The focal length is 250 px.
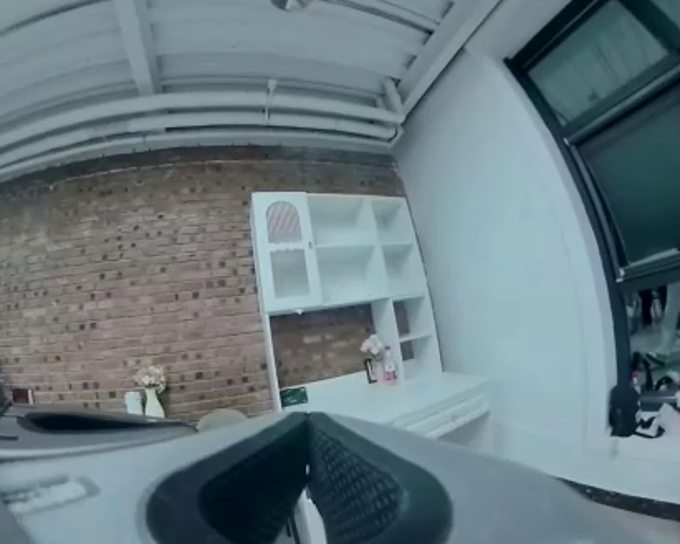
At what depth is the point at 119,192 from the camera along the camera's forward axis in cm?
127.8

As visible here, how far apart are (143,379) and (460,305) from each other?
1999 mm

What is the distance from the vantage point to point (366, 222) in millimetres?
1626

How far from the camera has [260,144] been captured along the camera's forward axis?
177.5 centimetres

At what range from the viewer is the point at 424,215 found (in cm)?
195.8

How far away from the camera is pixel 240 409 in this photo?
1266 mm

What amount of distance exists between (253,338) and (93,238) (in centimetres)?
125.3

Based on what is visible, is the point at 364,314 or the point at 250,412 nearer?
the point at 250,412

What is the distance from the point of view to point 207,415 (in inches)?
43.12

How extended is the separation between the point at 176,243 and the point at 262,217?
62.0 centimetres

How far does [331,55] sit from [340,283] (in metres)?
1.674

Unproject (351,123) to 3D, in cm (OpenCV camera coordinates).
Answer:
(10.7, -112.7, 174.9)

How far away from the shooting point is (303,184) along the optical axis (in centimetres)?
181.5

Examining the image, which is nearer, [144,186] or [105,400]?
[105,400]

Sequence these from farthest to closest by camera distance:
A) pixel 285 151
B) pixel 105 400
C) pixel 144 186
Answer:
pixel 285 151
pixel 144 186
pixel 105 400

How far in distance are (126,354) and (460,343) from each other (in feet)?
7.103

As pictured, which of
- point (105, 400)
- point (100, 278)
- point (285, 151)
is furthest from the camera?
point (285, 151)

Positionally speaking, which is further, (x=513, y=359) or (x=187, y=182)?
(x=187, y=182)

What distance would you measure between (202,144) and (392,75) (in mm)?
1628

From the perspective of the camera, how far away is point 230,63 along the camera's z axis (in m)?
1.370

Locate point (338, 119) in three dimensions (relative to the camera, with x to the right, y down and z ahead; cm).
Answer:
(0.8, -113.6, 171.2)

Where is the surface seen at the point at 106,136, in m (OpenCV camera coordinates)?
(-1.568, -0.972, 1.165)

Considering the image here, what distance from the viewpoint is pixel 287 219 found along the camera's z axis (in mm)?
1340
